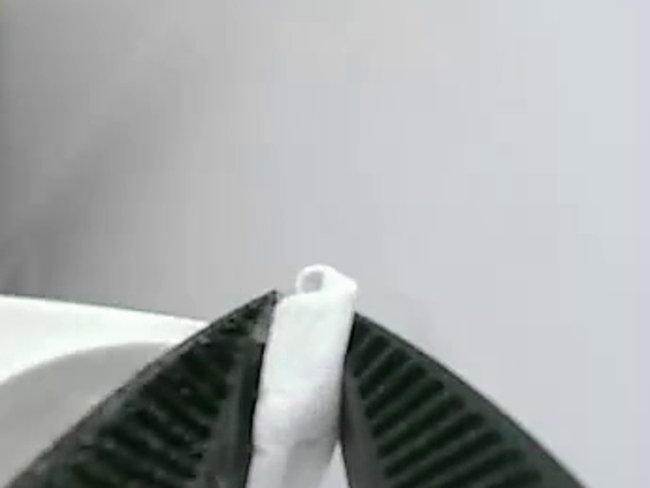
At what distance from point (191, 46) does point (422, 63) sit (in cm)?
30.1

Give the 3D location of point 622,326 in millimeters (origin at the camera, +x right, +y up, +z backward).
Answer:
(140, -39, -402)

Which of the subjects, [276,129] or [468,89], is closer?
[468,89]

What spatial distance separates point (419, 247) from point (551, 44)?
5.55 inches

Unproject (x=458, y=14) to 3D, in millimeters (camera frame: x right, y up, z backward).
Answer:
(85, 147, -532)

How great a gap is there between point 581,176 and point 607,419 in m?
0.122

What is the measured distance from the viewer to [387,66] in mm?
570

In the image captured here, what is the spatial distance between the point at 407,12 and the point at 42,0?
52.9 centimetres

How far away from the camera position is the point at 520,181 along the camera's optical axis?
465 millimetres

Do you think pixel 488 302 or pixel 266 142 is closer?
pixel 488 302

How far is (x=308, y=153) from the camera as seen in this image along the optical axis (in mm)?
609

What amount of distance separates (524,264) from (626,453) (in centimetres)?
10.7

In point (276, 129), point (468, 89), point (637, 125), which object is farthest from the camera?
point (276, 129)

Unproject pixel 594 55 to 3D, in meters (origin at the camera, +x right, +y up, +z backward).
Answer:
(0.146, 0.102, -0.449)

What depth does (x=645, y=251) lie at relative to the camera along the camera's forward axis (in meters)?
0.403

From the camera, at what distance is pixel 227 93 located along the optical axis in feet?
2.323

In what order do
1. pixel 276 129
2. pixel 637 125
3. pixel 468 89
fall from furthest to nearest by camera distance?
pixel 276 129, pixel 468 89, pixel 637 125

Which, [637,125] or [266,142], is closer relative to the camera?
[637,125]

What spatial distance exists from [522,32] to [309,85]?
188 millimetres

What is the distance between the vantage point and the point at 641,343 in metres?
0.394

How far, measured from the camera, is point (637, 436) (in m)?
0.386

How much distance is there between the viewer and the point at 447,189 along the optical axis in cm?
50.4

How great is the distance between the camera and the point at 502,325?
17.80 inches
